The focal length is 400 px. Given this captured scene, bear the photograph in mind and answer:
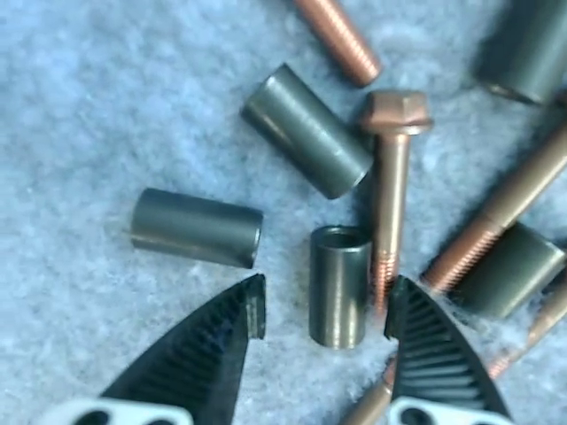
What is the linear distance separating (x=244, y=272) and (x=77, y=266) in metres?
0.052

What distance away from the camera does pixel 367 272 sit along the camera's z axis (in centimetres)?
11.8

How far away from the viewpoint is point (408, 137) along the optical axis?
0.339 ft

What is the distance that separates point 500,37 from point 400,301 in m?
0.073

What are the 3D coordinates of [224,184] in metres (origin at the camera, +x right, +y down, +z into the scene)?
(-0.020, -0.008, 0.118)

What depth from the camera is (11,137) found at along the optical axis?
112 millimetres

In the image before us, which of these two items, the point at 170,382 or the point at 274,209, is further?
the point at 274,209

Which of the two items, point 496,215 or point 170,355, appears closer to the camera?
point 170,355

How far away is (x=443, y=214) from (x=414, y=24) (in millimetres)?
55

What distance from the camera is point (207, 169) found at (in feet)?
0.381

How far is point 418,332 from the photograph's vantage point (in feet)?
0.319

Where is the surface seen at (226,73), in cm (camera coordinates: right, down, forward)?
(-1.8, -3.8, 10.7)

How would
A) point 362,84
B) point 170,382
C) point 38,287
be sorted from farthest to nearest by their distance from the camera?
point 38,287 > point 362,84 > point 170,382

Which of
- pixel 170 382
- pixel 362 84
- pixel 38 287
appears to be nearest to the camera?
pixel 170 382

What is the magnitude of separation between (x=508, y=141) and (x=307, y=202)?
0.060 m

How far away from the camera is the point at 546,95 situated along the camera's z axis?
98mm

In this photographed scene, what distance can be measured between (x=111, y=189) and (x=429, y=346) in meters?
0.096

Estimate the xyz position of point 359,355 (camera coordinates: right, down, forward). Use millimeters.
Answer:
(23, 50, 139)

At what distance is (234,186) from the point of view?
118 millimetres

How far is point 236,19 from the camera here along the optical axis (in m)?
0.103

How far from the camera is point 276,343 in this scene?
137 millimetres

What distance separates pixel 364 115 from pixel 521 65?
0.127ft

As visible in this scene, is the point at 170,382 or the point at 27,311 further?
the point at 27,311
